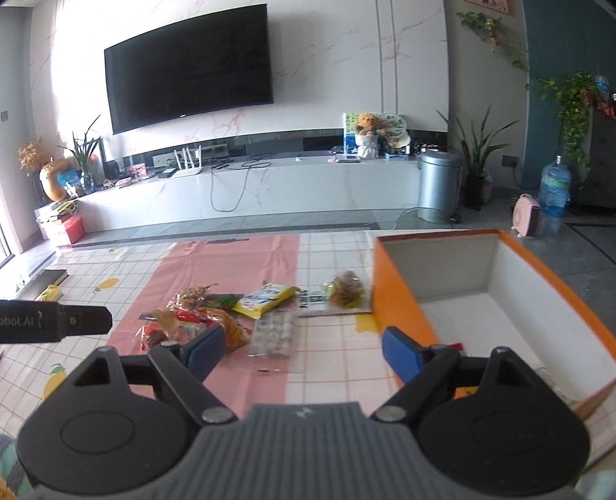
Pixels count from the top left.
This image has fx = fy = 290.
How much farther from the viewer is the spot at (75, 215) than the spot at (242, 388)? I need it in meters.

approx. 1.42 metres

Depth of the spot at (267, 71) from the viewer? I need it in meters.

approx. 1.54 metres

Which is further off, the spot at (67, 151) or the spot at (200, 35)?

the spot at (67, 151)

How far does the spot at (115, 175) lie from the point of view of this shot? I need it in meters.

approx. 1.92 metres

What is the direct line distance between the spot at (307, 106) and the spot at (115, 175)? I need it in meters.

approx. 1.56 metres

